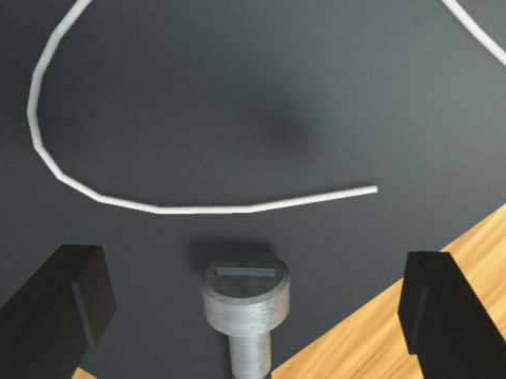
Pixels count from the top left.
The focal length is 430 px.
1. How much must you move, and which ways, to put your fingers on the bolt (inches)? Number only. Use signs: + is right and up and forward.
-0.3, -1.7, +1.4
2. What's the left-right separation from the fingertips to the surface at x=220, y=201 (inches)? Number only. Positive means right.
-0.9
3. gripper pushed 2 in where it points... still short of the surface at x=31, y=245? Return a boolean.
true
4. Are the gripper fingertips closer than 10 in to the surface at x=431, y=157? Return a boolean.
true
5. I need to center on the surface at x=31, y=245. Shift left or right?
left
